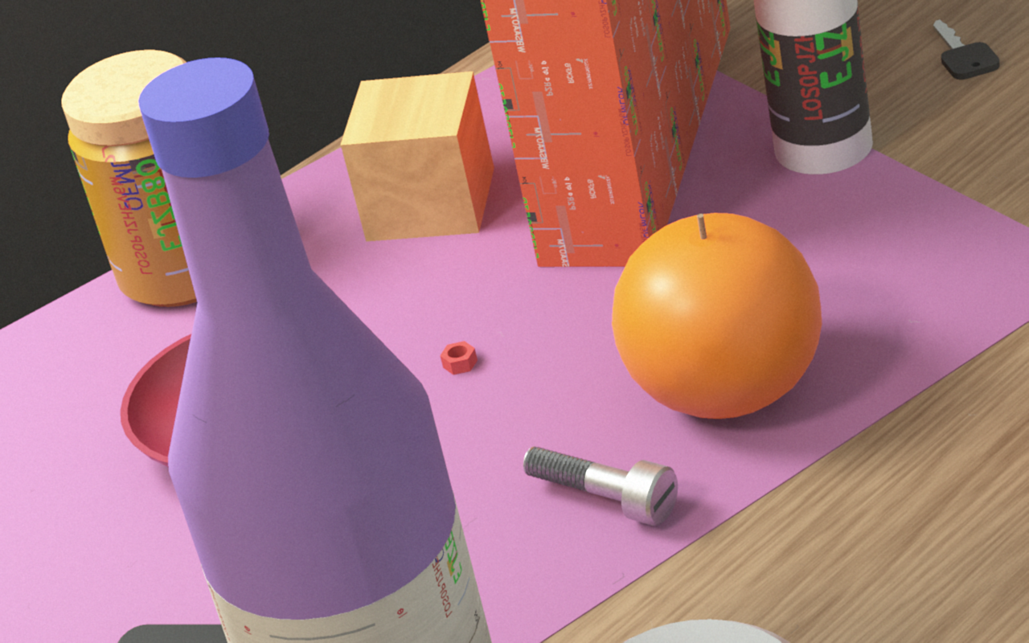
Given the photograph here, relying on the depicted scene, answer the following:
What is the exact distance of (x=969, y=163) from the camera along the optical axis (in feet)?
3.484

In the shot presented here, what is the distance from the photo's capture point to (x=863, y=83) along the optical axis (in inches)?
41.84

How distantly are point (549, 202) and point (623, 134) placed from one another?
5.0 centimetres

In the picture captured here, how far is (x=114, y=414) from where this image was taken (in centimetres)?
102.6

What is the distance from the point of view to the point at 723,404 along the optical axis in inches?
36.28

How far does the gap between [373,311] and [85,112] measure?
14.9 cm

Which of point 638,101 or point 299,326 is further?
point 638,101

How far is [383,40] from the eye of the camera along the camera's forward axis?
1.653 m

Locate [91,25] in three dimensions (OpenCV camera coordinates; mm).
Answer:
(-258, -181, 1484)

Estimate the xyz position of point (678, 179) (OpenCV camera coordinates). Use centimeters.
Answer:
(7.3, -6.3, 108.4)

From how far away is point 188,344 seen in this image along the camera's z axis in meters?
1.022

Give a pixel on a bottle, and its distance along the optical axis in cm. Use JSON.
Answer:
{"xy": [294, 408], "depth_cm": 65.1}

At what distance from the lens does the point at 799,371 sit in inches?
36.51

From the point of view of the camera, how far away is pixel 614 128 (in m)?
1.001

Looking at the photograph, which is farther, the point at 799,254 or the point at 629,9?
the point at 629,9

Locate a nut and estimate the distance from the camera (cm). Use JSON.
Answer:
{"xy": [458, 358], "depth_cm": 100.3}

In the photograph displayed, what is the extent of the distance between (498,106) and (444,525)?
503 mm

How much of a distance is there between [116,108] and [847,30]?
1.023 ft

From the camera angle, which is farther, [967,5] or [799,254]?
[967,5]
